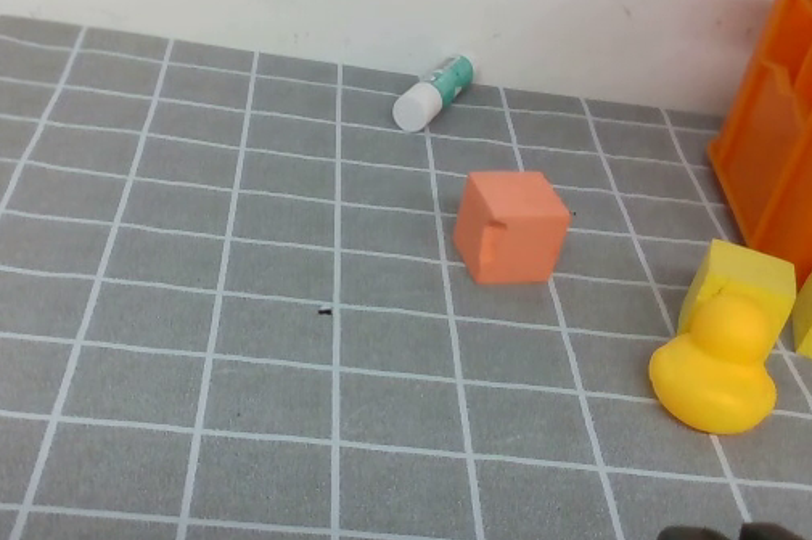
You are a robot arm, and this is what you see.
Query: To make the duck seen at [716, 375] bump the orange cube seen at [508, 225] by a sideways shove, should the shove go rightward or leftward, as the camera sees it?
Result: leftward
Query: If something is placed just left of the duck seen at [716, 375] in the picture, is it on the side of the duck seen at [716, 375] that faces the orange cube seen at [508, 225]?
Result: yes
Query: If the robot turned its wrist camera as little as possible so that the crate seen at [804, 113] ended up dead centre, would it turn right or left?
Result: right
